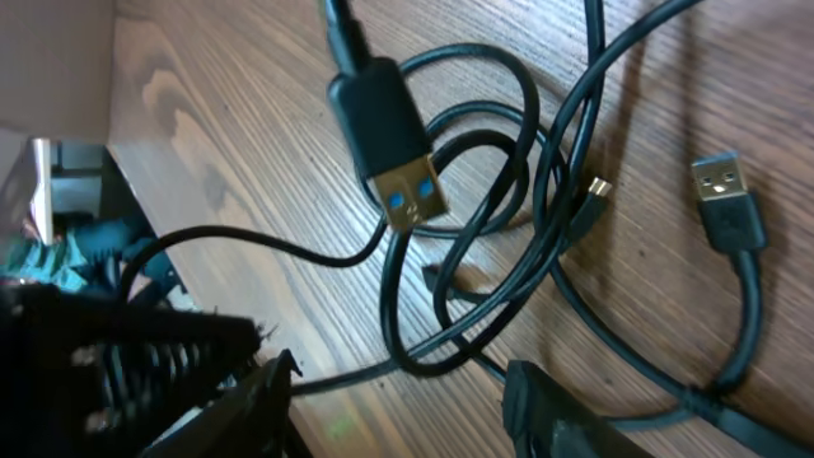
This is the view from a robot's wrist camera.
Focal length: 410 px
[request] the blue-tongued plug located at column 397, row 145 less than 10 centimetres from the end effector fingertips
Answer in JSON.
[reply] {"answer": true}
